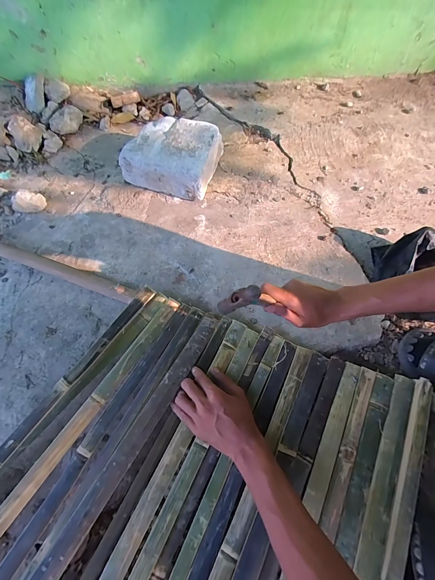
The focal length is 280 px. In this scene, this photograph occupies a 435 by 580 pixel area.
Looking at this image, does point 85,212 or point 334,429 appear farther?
point 85,212

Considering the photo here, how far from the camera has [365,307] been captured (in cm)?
43.5

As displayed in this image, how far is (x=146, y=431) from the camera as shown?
467mm

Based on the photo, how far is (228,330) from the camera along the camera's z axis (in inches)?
21.94

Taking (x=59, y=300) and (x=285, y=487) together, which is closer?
(x=285, y=487)

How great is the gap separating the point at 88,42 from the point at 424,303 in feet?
3.658

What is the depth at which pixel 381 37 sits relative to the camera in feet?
2.662

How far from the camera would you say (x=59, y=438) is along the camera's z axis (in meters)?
0.466

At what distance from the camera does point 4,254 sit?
2.169 feet

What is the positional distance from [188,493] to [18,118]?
106.6cm

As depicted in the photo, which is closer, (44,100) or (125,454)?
(125,454)

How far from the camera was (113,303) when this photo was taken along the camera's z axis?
2.042 ft

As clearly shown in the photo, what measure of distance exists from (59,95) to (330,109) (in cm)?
86.6

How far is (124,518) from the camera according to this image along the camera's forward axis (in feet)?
1.427

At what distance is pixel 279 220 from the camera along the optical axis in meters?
0.706

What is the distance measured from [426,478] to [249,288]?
1.613 feet

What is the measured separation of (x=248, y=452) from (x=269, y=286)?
9.94 inches

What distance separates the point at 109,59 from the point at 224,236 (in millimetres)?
714

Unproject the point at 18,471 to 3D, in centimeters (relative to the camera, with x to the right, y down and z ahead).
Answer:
(-35.4, 32.3, 48.9)

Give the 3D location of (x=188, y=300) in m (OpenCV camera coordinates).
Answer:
(-0.065, 0.023, 0.618)

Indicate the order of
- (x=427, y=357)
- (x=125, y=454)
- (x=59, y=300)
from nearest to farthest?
1. (x=125, y=454)
2. (x=427, y=357)
3. (x=59, y=300)

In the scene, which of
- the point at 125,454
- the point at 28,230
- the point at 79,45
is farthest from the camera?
the point at 79,45

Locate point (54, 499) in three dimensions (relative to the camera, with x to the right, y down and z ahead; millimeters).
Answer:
(-254, 327, 429)
